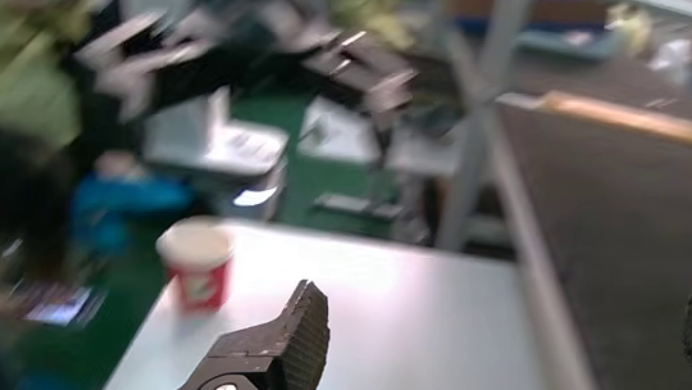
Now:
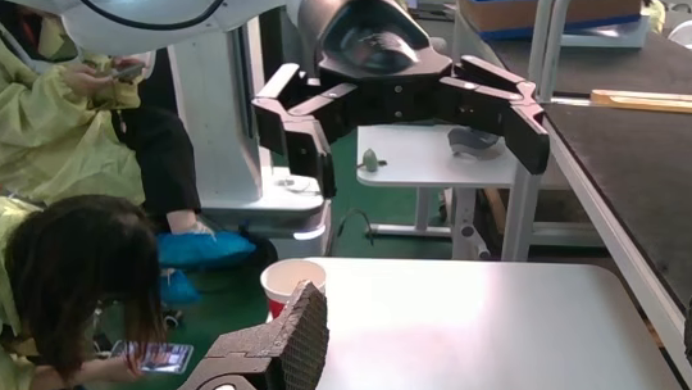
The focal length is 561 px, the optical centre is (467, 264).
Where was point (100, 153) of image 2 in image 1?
[32, 80]
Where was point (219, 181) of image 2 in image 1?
[166, 129]
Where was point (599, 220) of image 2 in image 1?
[524, 222]
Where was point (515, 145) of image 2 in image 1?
moved
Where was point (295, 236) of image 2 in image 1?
[240, 197]
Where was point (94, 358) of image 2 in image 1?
out of view
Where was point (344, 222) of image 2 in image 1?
[293, 190]
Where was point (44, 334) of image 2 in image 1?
out of view
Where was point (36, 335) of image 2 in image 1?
out of view
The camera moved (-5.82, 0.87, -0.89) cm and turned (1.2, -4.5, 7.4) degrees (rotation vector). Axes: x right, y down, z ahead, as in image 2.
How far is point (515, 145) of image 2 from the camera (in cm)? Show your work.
Match in image 1: it moved, so can't triangulate
Depth by eye ≈ 30.7 cm
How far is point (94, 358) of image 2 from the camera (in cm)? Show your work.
Match in image 1: out of view, so can't triangulate
Depth by eye ≈ 132.6 cm
